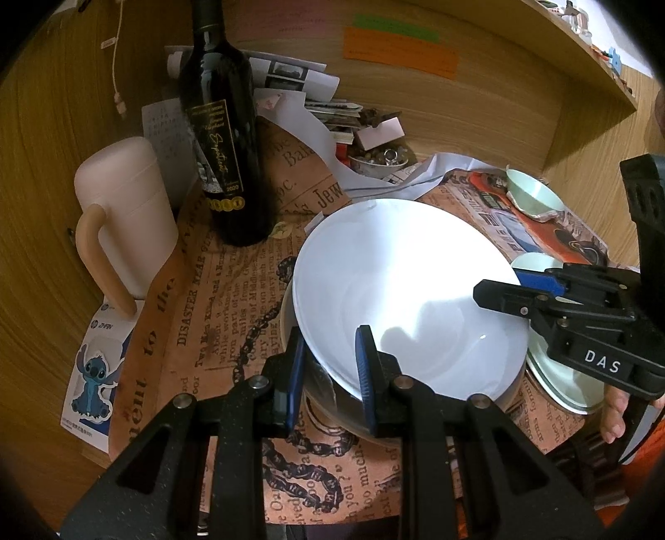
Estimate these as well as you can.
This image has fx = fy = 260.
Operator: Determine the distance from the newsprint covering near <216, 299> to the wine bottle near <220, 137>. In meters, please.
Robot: 0.146 meters.
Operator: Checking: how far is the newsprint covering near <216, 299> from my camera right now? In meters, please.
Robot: 0.219 meters.
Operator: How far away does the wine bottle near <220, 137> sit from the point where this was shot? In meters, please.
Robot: 0.185 meters.
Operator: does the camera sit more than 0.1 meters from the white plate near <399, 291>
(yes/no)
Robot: Yes.
